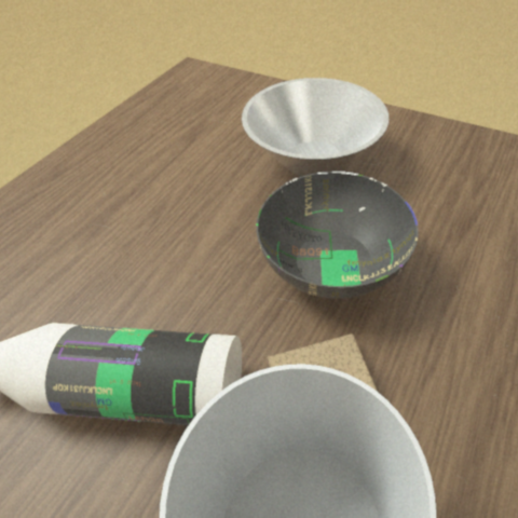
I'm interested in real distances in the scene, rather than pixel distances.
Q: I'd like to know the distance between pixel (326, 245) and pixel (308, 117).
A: around 172 millimetres
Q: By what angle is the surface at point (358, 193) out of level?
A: around 66 deg
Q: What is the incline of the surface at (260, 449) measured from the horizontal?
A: around 88 deg
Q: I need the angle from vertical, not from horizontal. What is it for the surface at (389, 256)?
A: around 45 deg
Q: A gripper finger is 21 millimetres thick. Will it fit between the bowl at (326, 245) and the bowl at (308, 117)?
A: no
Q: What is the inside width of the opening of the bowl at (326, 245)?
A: around 122 millimetres
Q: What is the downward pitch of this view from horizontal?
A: around 49 deg
